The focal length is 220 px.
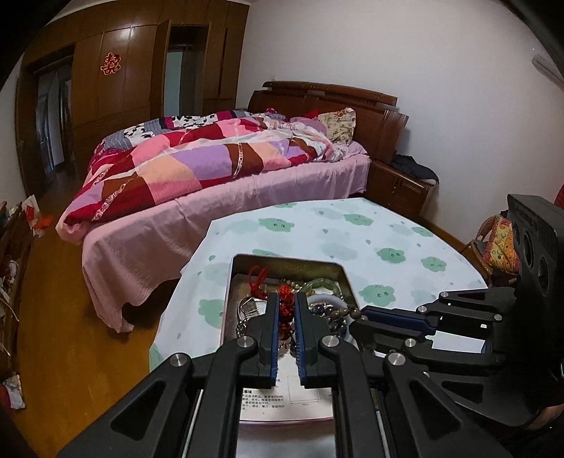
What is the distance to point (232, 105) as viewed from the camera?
2.990 m

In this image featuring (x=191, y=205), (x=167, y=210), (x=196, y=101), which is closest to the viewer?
(x=167, y=210)

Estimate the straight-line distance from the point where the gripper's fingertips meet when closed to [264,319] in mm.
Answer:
37

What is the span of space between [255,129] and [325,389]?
1448 millimetres

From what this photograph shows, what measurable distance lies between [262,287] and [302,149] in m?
1.170

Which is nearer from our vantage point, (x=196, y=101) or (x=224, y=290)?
(x=224, y=290)

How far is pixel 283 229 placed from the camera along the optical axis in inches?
15.90

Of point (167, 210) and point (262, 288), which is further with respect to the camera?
point (167, 210)

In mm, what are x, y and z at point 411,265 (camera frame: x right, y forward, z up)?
(249, 371, -43)

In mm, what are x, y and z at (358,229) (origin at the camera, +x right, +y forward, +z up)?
(156, 439, 28)

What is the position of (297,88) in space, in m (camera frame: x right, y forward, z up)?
(0.147, 2.016, 1.758)

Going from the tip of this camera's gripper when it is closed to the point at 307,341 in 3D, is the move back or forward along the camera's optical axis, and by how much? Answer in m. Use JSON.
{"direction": "back", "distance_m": 0.050}

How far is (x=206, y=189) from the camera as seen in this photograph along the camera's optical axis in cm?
82.2

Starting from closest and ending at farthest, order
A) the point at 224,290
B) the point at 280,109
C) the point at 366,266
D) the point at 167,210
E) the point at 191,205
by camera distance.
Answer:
1. the point at 224,290
2. the point at 366,266
3. the point at 167,210
4. the point at 191,205
5. the point at 280,109

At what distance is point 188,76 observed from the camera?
2.502 metres

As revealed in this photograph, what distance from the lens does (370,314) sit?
144 millimetres

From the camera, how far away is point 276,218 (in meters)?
0.429

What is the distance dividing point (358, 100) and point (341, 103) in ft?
0.561

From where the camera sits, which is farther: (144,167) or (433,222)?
(433,222)

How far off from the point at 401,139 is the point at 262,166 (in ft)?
4.693

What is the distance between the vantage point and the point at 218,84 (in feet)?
8.372

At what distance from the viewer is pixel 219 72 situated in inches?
95.25

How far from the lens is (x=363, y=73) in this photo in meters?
1.536

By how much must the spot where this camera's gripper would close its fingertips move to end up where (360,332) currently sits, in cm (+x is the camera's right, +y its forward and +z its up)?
(5.3, 0.5, -2.7)

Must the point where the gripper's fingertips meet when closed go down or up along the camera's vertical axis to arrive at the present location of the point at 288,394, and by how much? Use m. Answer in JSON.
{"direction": "down", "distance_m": 0.113}

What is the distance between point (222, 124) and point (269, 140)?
1.002ft

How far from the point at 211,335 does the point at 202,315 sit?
0.105ft
